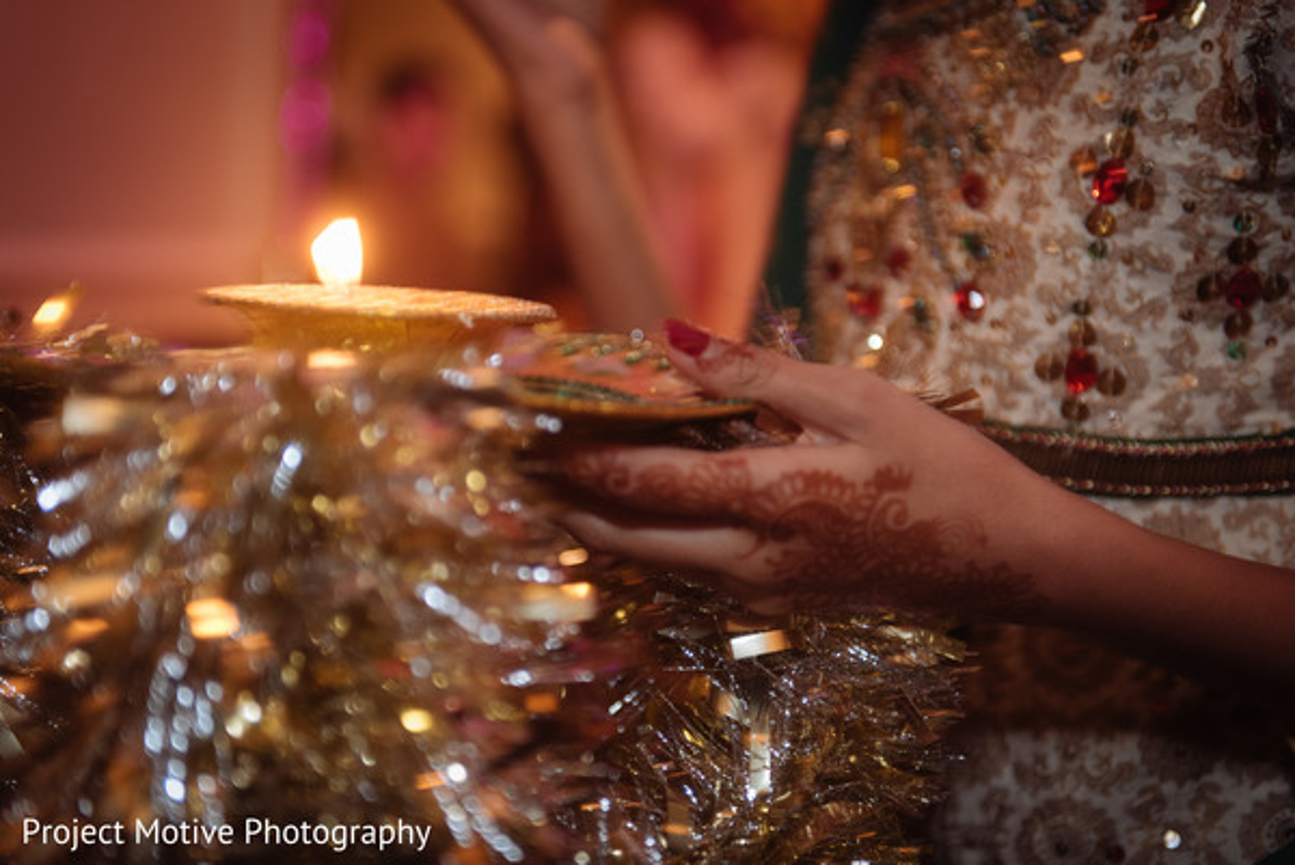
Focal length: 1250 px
Give me the range from the camera to the decorated plate @ <607, 380>. Measure in inches. Tell me briefly.

Somewhere near 14.7 inches.

What distance is the lit oil lamp @ <367, 309> from the camera at? Measure in inches. Tell me briefly.

I'd say 15.7 inches.

Tell me the distance from the viewpoint to the point at <1274, 676>. Measure in inches. Tell me briefly.

21.5 inches from the camera.

What is the distance between the camera and the point at <318, 628>? Measure in inches. Tell me briefly.

Approximately 13.8 inches.

